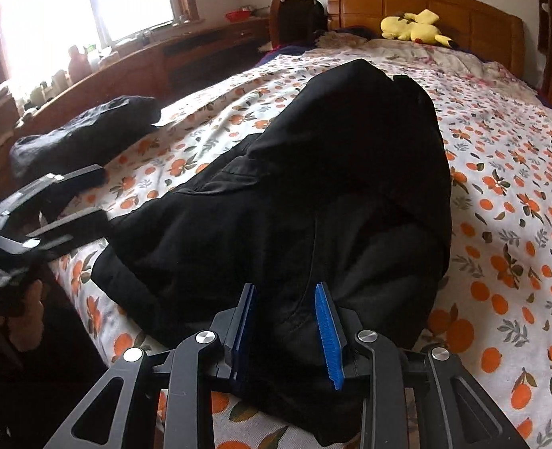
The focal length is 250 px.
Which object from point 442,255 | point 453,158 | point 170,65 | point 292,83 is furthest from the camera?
point 170,65

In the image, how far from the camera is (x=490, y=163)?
0.939 ft

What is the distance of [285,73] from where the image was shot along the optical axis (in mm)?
663

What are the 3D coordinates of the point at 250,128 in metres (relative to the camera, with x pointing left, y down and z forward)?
(0.049, -0.183, 0.446)

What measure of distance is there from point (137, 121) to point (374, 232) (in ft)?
1.803

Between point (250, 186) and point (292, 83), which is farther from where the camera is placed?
point (292, 83)

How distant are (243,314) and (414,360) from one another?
6.6 cm

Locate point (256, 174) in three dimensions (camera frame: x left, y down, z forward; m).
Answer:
(0.013, -0.033, 0.161)

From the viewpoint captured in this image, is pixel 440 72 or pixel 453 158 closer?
pixel 453 158

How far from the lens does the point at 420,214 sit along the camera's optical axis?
14.5 centimetres

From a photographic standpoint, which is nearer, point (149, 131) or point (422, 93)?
point (422, 93)

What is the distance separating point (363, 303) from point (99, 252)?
0.297m

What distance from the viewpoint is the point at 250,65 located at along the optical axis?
1372mm

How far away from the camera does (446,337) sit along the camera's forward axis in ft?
0.450

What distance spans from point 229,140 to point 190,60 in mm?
1206

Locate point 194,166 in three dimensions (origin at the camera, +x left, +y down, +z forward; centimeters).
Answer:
(13.6, -9.6, 38.8)

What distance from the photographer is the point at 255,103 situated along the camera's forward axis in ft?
1.770

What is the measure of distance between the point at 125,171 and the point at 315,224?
0.418m

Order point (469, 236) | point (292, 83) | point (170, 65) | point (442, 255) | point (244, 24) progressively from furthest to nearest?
point (244, 24) → point (170, 65) → point (292, 83) → point (469, 236) → point (442, 255)

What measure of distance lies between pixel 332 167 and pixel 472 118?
21.05 inches

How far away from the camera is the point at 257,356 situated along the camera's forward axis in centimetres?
12.2

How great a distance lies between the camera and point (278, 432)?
0.387 ft

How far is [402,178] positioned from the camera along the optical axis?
153 mm
